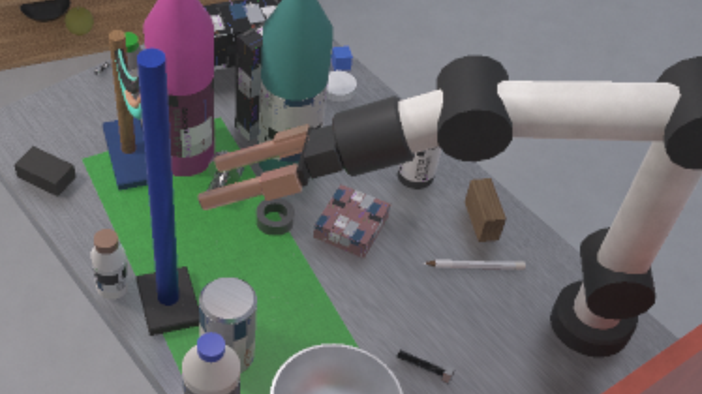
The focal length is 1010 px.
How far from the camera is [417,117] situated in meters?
1.06

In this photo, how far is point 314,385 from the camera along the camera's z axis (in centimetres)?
119.6

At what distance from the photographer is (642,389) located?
3.234 feet

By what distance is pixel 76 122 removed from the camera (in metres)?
1.46

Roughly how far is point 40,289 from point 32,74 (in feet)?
2.51

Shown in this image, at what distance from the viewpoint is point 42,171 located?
4.454 feet

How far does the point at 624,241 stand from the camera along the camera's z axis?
1156 millimetres

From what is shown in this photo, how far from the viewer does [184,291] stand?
1.26m

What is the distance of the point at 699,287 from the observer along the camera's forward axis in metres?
2.52

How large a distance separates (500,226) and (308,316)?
0.931 ft

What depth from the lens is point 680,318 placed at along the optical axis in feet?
8.07

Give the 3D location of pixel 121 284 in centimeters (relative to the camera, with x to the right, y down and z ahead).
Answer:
(-28.9, 10.9, 124.9)

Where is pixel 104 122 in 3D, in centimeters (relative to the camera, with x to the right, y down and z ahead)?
(-35.8, -10.9, 144.6)

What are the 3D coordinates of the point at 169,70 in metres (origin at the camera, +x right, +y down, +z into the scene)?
(-0.227, -0.160, 1.264)

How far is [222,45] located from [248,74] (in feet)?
0.57

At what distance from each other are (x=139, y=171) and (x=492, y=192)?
47.9cm

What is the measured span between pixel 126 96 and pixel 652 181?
614mm
